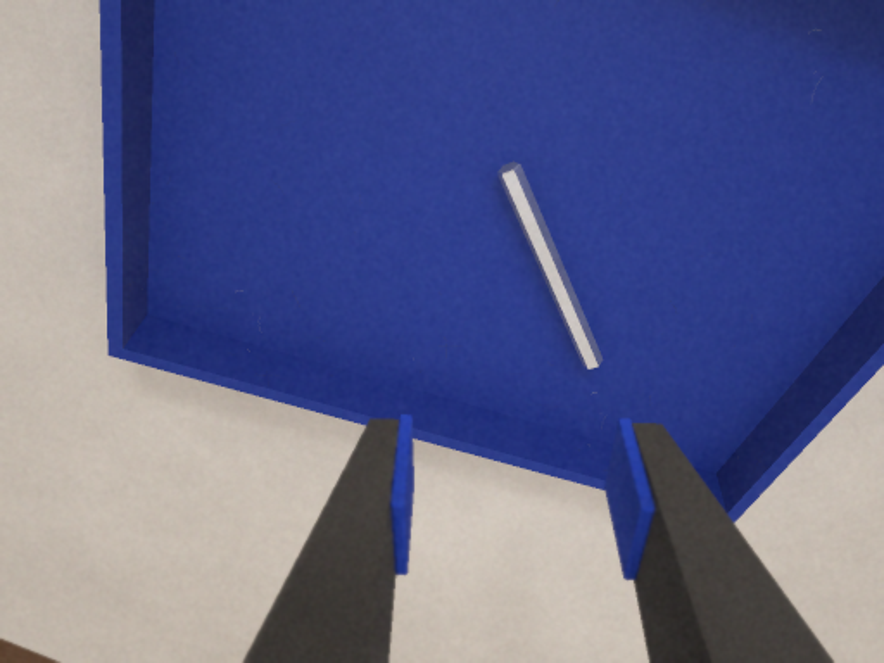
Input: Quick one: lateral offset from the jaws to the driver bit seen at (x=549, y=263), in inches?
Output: 0.6 to the right
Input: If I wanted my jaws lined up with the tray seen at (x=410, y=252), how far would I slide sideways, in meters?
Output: 0.023 to the left
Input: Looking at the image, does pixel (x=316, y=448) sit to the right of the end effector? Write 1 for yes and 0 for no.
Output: 0
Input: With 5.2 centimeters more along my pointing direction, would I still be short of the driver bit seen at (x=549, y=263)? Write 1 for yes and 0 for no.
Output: 1
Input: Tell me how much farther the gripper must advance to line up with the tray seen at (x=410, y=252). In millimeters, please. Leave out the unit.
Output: 83
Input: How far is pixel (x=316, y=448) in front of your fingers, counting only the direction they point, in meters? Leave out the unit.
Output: 0.092
